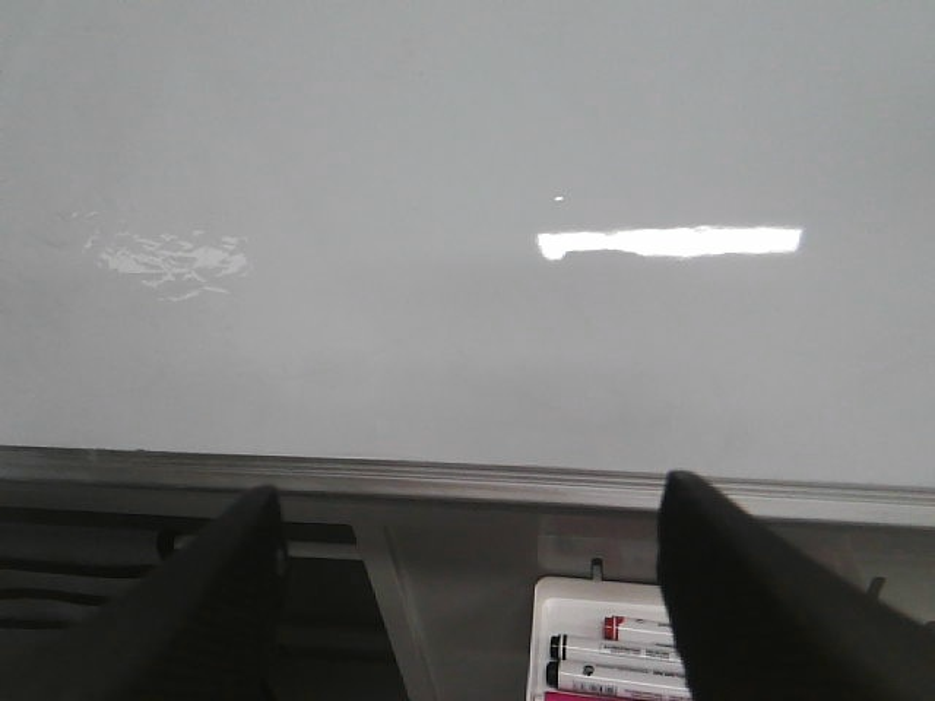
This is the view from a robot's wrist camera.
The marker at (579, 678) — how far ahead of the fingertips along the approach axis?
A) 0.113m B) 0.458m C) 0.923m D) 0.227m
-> D
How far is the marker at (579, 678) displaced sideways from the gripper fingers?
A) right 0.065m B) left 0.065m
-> A
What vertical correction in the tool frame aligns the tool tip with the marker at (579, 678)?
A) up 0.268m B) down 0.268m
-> B
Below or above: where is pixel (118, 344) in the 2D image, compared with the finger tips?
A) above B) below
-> A
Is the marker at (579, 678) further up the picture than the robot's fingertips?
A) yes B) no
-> B
